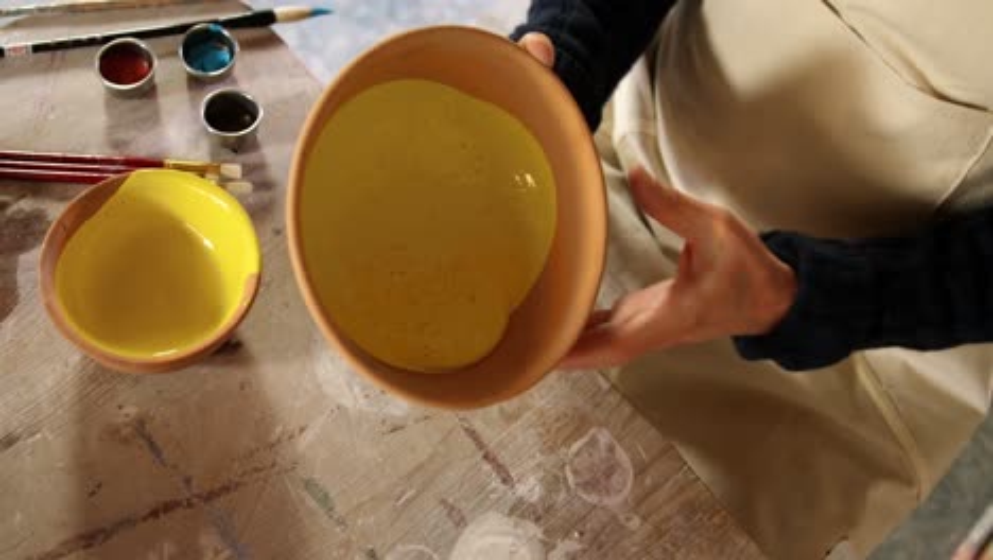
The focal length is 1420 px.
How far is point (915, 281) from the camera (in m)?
0.891
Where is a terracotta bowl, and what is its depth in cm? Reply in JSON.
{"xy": [571, 236], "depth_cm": 80.9}
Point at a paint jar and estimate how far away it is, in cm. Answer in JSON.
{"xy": [230, 117], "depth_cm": 99.6}
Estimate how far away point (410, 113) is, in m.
0.820
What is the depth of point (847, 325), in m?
0.892
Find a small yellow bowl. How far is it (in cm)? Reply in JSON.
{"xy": [149, 270], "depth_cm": 89.2}
